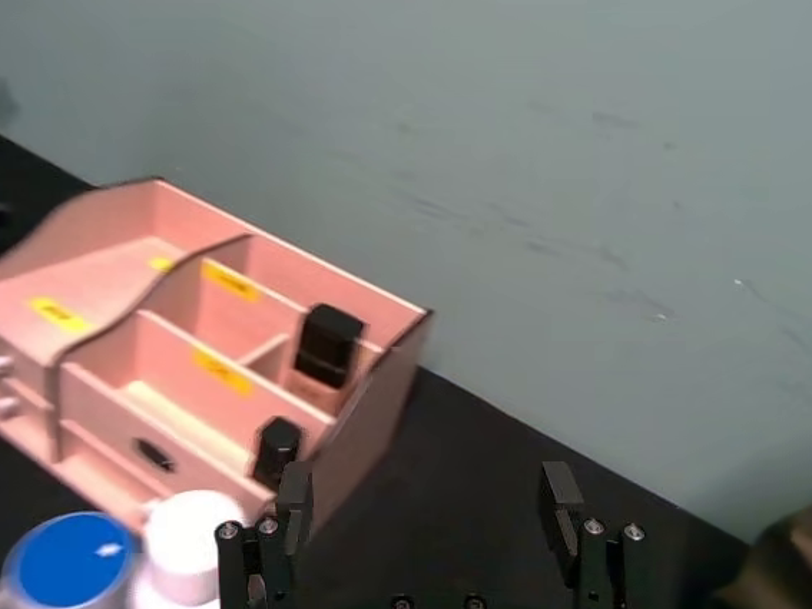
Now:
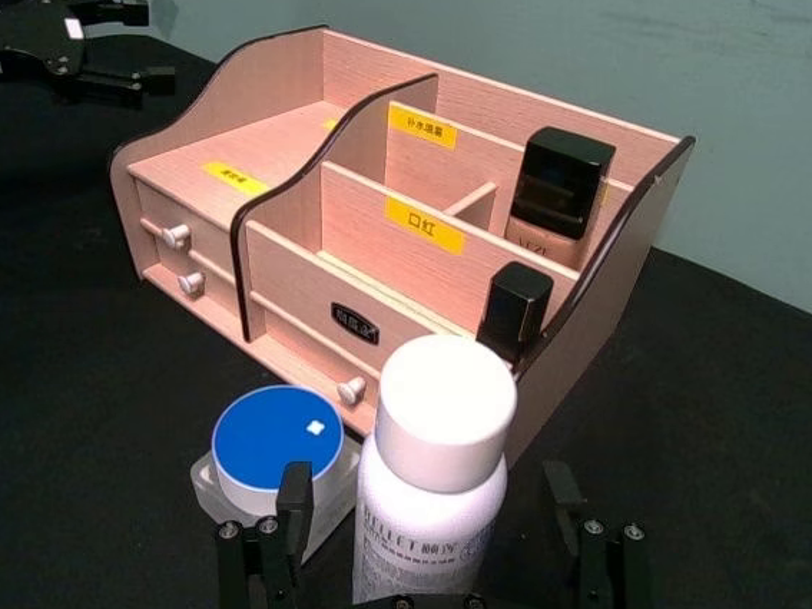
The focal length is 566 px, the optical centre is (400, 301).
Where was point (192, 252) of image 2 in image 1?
[7, 380]
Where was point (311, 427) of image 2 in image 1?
[104, 550]
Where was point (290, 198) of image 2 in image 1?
[106, 342]
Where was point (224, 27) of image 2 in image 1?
[66, 135]
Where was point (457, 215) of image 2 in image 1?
[250, 364]
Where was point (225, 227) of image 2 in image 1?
[43, 363]
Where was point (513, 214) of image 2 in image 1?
[295, 365]
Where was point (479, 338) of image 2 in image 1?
[253, 474]
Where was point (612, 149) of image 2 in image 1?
[363, 325]
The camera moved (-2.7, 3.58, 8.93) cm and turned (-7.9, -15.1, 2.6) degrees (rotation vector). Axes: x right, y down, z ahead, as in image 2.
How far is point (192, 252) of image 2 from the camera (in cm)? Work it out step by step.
In image 1: (7, 380)
Lens distortion: small
Corrected for the turn = (7, 380) rotated by (7.9, 15.1, -2.6) degrees = (202, 308)
Disparity in y = 308 - 252 = 56 px
Pixels from centre = 308 - 301 = 7 px
Depth = (focal length · move down - pixels from centre · move ahead) / disparity = (566 · 3.58 - 7 · 8.93) / 56 = (2026.28 - 62.51) / 56 = 1963.77 / 56 = 35.1 cm
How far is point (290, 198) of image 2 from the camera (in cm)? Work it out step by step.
In image 1: (106, 342)
Lens distortion: small
Corrected for the turn = (106, 342) rotated by (7.9, 15.1, -2.6) degrees = (277, 272)
Disparity in y = 272 - 198 = 74 px
Pixels from centre = 272 - 301 = -29 px
Depth = (focal length · move down - pixels from centre · move ahead) / disparity = (566 · 3.58 - (-29) · 8.93) / 74 = (2026.28 - (-258.97)) / 74 = 2285.25 / 74 = 30.9 cm
